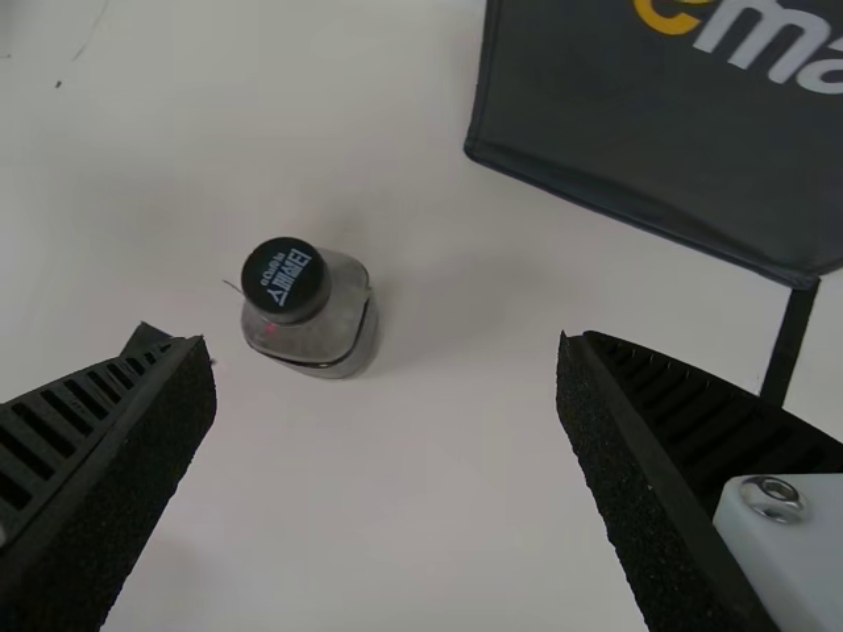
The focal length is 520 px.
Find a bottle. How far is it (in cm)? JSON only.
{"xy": [308, 316], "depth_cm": 24.3}
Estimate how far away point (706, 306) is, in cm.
40.3
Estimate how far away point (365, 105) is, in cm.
44.5
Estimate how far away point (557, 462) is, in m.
0.375
